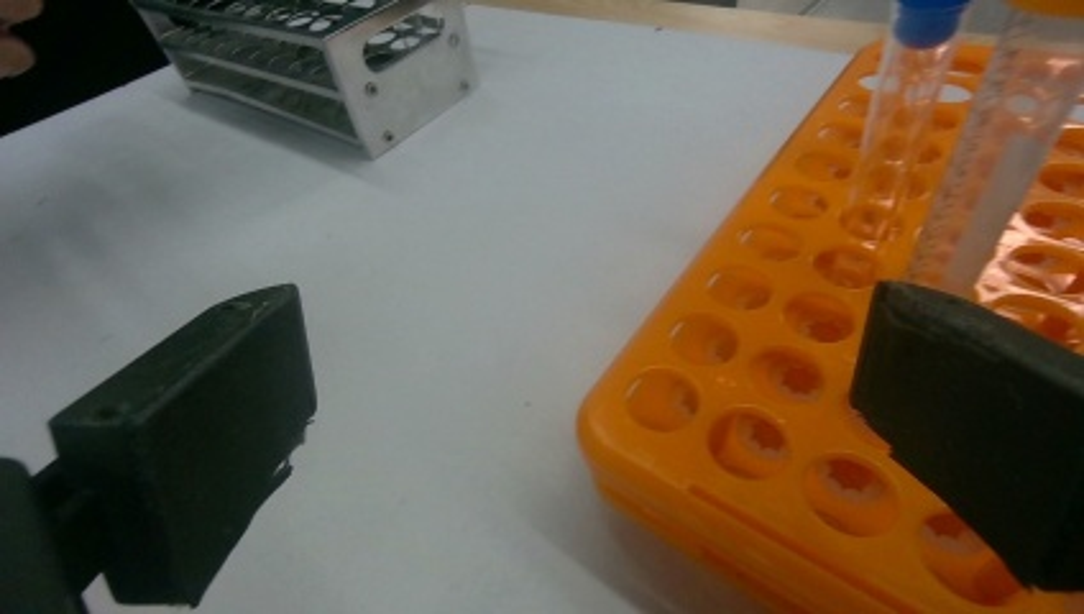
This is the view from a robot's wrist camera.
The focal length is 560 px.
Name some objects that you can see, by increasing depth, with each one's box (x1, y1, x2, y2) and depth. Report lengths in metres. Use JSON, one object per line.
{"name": "clear plastic test tube", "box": [908, 0, 1084, 297], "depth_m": 0.105}
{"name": "clear plastic test tube", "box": [841, 0, 969, 248], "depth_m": 0.125}
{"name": "orange tube rack", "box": [578, 49, 1084, 614], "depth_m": 0.134}
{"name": "metal test tube rack", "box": [133, 0, 476, 159], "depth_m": 0.315}

